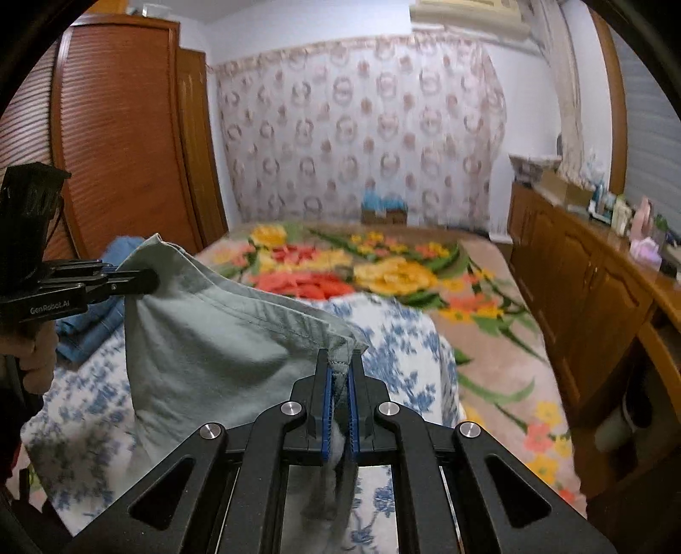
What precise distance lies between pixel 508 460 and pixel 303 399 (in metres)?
0.07

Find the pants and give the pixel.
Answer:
[213, 341]

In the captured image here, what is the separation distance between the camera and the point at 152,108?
0.70m

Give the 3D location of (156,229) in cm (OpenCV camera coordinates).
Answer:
(-74.1, -24.2, 88.7)

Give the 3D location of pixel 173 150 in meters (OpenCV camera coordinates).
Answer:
(-0.726, -0.614, 0.891)

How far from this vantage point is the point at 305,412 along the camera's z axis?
7.5 cm

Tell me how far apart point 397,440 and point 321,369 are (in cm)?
4.3

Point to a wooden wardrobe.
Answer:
(119, 137)

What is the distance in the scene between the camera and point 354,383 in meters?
0.10

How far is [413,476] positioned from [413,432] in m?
0.02

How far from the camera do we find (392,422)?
73mm

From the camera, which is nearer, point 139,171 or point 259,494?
point 259,494

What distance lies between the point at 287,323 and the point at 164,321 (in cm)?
9.0

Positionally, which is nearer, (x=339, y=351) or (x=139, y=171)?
(x=339, y=351)

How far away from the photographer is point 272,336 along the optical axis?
0.14 m

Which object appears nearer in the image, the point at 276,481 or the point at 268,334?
the point at 276,481

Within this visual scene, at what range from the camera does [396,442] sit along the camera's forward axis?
6.8 centimetres

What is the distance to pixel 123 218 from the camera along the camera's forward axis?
0.71 metres

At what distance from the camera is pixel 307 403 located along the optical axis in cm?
8.1
